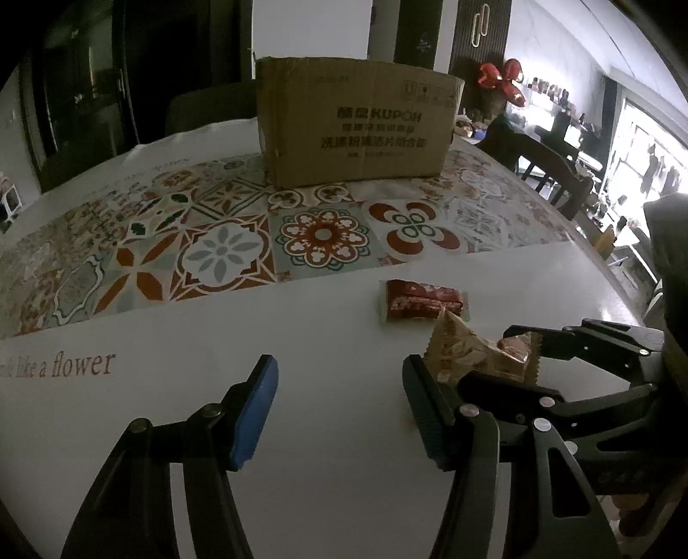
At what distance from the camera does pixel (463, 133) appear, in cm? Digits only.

177.4

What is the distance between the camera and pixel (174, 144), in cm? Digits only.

42.9

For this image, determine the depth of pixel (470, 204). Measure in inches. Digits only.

11.4

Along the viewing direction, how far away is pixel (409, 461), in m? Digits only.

0.115

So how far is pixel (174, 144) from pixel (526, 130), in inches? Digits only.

137.3

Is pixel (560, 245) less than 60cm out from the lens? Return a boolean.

true

